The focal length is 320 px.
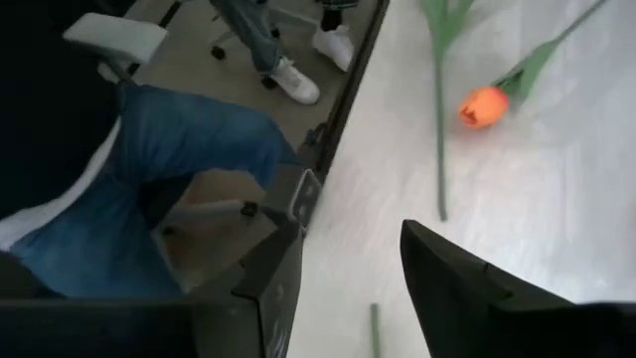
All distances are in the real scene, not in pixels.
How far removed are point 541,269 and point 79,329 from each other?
27.8 centimetres

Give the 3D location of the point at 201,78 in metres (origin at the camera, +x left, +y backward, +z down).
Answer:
(0.582, -1.543, -0.493)

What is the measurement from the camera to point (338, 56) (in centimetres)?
125.4

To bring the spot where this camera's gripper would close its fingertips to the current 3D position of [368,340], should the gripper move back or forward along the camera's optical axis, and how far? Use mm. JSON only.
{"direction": "forward", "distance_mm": 129}

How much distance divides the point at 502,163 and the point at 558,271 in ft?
0.308

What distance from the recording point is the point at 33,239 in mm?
504

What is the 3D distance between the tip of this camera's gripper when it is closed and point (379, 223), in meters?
0.172

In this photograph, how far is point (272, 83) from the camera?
138.5 cm

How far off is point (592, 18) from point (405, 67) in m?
0.189

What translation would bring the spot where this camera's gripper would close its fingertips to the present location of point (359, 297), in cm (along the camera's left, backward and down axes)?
(-1.9, -14.4, 7.4)

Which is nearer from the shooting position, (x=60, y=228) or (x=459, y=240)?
(x=459, y=240)

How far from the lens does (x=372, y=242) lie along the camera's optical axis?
27.0 centimetres

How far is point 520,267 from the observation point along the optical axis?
238 mm

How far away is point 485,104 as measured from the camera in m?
0.266

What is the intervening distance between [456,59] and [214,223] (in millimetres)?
1057

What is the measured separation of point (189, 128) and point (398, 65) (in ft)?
1.586

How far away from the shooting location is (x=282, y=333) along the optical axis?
0.260 ft

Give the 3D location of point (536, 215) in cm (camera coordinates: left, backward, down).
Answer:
(-16.9, -25.2, 2.7)

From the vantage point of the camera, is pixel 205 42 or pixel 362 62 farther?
pixel 205 42

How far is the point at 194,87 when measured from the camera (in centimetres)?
152.6

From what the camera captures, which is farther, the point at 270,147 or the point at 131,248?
the point at 270,147

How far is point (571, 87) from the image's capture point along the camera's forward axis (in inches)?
11.55

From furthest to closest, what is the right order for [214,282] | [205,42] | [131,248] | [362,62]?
[205,42] → [131,248] → [362,62] → [214,282]

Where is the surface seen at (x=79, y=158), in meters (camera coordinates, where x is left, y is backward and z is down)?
(0.386, -0.505, -0.035)

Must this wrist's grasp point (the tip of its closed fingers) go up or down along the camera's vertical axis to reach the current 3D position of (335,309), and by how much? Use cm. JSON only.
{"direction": "down", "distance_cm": 8.3}

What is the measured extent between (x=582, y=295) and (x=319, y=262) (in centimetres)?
19.1

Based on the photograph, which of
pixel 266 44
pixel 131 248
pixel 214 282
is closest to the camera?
pixel 214 282
